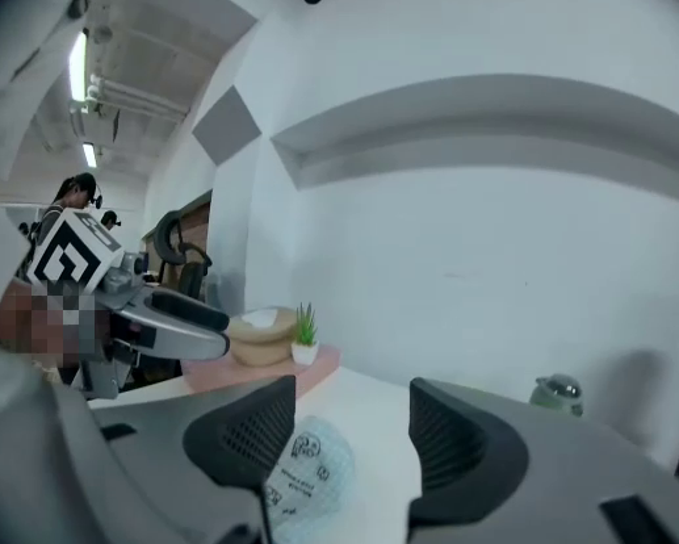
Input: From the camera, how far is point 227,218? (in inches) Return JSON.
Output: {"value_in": 27.7}
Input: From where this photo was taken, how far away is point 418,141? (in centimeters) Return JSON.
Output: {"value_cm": 48.1}
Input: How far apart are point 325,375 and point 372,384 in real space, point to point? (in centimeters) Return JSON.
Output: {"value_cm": 12.2}
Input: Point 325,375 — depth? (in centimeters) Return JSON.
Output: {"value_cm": 46.3}
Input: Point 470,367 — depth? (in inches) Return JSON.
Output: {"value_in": 15.8}
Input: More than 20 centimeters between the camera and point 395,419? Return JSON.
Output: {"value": true}
